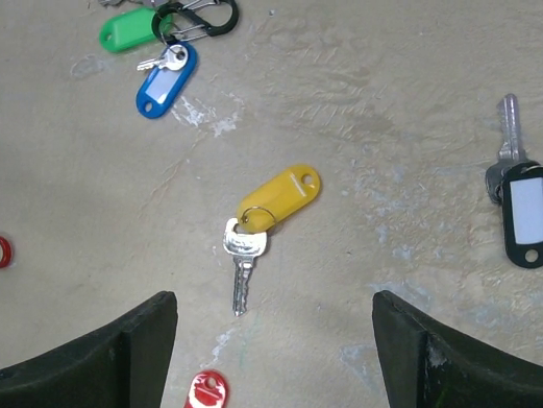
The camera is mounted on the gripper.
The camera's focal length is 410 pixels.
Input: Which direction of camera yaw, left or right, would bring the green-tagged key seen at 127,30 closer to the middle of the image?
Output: left
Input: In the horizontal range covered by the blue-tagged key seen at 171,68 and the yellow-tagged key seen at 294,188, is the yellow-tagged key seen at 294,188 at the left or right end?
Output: right
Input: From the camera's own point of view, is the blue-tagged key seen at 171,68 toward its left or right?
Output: left
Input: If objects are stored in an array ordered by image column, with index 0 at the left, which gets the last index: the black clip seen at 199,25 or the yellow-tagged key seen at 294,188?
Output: the yellow-tagged key
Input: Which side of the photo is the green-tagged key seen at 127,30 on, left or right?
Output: left
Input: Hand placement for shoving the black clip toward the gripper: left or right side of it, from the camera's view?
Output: left
